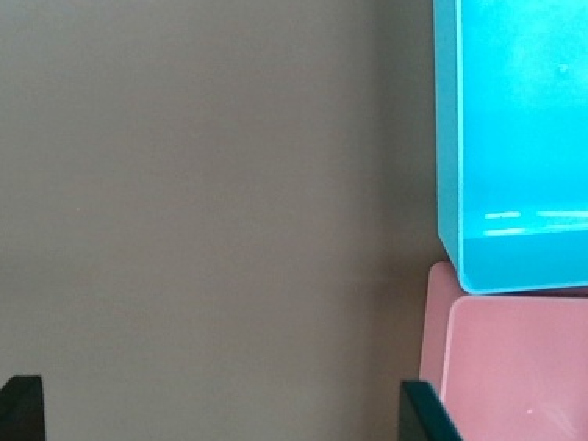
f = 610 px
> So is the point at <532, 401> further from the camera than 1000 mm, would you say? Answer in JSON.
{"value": false}
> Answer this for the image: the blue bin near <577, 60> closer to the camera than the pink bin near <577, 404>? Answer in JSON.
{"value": true}
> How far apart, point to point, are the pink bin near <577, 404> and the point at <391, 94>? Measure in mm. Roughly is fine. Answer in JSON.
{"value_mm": 342}
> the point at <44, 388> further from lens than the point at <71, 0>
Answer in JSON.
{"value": true}
